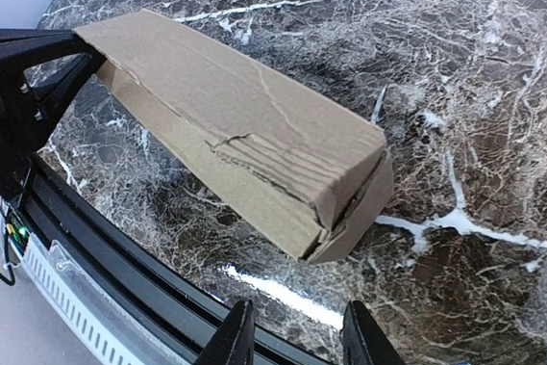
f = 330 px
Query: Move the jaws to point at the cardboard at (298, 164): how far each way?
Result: Move 1 mm to the left and 38 mm up.
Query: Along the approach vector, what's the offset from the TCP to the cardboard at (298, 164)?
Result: About 29 mm, forward only.
